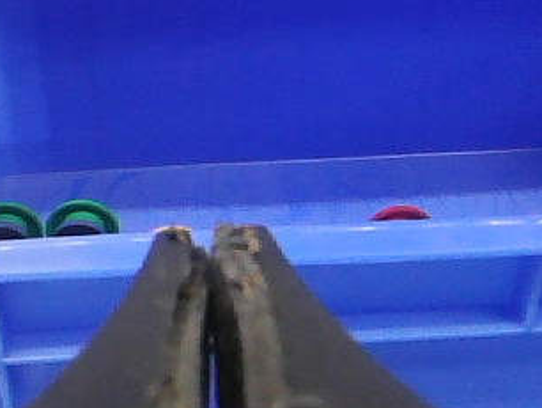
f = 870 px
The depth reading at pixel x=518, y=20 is 52.5cm.
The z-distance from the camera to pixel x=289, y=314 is 9.4cm.
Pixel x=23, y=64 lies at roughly 50.1cm from the camera.
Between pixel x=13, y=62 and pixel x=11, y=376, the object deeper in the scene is pixel x=13, y=62.
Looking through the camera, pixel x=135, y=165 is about 54.8cm away.
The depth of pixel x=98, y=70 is 50.9cm.
